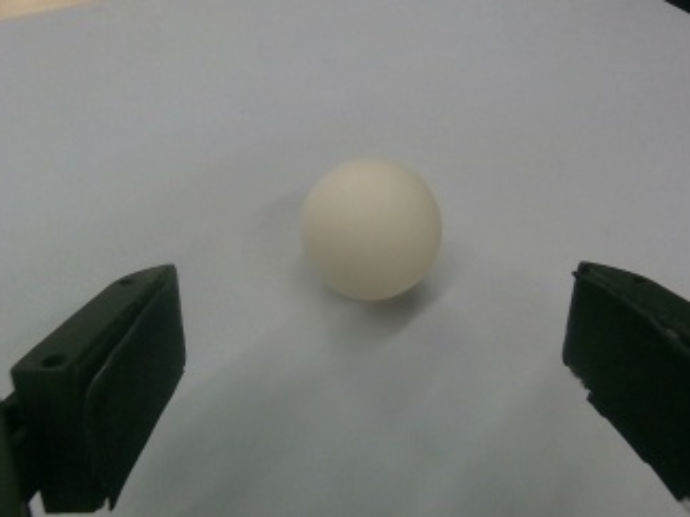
the spot at x=408, y=218 ↔ the white ball at x=369, y=229 distance	1.0 cm
real distance the spot at x=542, y=22 to the spot at x=415, y=250	21.2 cm
3D dist the spot at x=453, y=173 to the spot at x=285, y=343	9.6 cm
Euclidean distance the spot at x=259, y=203 to the spot at x=132, y=375	9.7 cm
viewer distance to the white ball at x=369, y=229	11.8 cm
measured depth of the spot at x=542, y=22	26.3 cm
the spot at x=132, y=375 depth (from camera)	7.0 cm
estimated depth of the spot at x=415, y=250	12.2 cm
